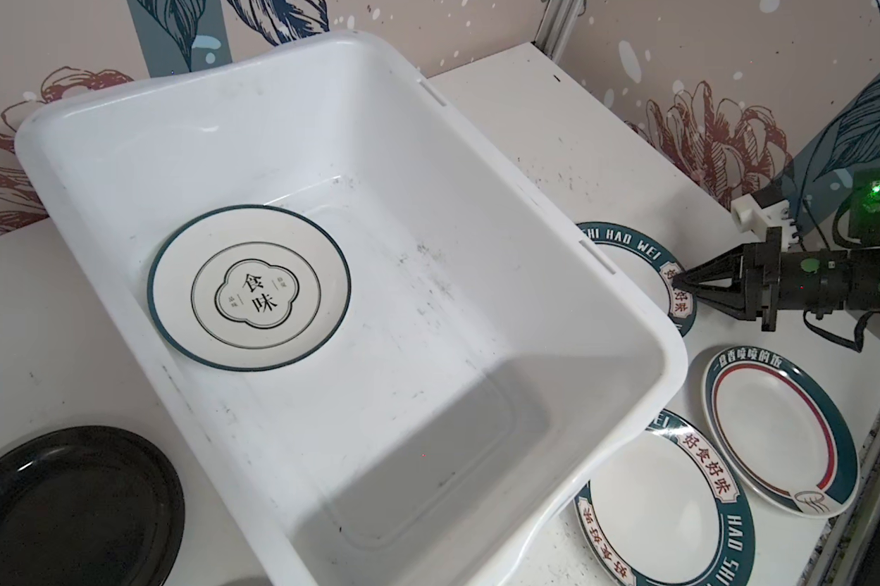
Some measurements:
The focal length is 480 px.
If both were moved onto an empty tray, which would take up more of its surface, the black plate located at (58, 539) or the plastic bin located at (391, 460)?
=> the plastic bin
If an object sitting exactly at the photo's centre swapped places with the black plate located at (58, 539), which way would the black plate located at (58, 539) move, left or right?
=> right
